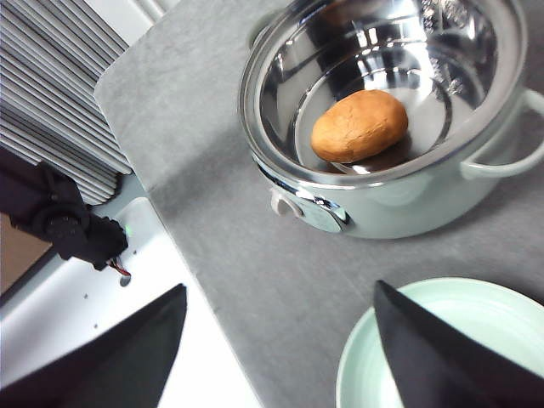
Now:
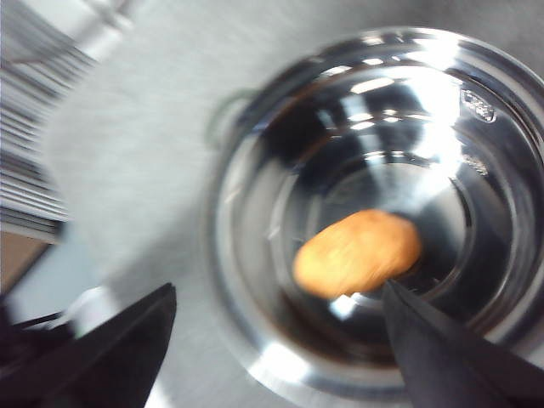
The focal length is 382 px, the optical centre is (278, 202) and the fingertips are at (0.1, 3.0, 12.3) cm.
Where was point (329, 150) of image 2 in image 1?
[346, 68]
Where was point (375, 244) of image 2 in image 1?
[372, 107]
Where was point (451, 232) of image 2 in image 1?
[434, 124]
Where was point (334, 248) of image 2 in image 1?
[342, 113]
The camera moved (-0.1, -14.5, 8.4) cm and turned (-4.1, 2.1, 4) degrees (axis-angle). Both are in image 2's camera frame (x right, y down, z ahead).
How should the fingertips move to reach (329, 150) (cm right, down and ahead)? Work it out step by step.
Same point in image 1: (346, 68)
Lens distortion: small
Without the rotation = (346, 68) rotated by (4.1, -2.1, -4) degrees = (323, 33)
Shift in y = 33 - 150 = -117 px
Pixels from centre = 33 - 202 = -169 px
Depth = (focal length * move down - pixels from centre * move ahead) / shift = (382 * (-14.5) - (-169) * 8.4) / (-117) = (-5539 - (-1419.6)) / (-117) = -4119.4 / (-117) = 35.2 cm
Right of the camera = (x - centre x) * depth / focal length = (329 - 278) * 35.2 / 382 = 4.7 cm
Down from the camera = (y - centre y) * depth / focal length = (150 - 202) * 35.2 / 382 = -4.8 cm
From the fingertips = (right, down, depth) - fingertips = (4.7, -4.8, 35.2) - (0.1, 3.0, 12.3) = (4.6, -7.8, 22.9) cm
Between the fingers? no
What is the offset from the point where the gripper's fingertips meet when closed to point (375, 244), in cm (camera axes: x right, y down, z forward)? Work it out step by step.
Same point in image 1: (372, 107)
Lens distortion: small
Without the rotation = (372, 107) rotated by (4.1, -2.1, -4) degrees = (351, 72)
Shift in y = 72 - 244 = -172 px
Pixels from centre = 72 - 202 = -130 px
Depth = (focal length * move down - pixels from centre * move ahead) / shift = (382 * (-14.5) - (-130) * 8.4) / (-172) = (-5539 - (-1092)) / (-172) = -4447 / (-172) = 25.9 cm
Right of the camera = (x - centre x) * depth / focal length = (375 - 278) * 25.9 / 382 = 6.6 cm
Down from the camera = (y - centre y) * depth / focal length = (244 - 202) * 25.9 / 382 = 2.8 cm
From the fingertips = (right, down, depth) - fingertips = (6.6, 2.8, 25.9) - (0.1, 3.0, 12.3) = (6.5, -0.2, 13.6) cm
Between the fingers? no
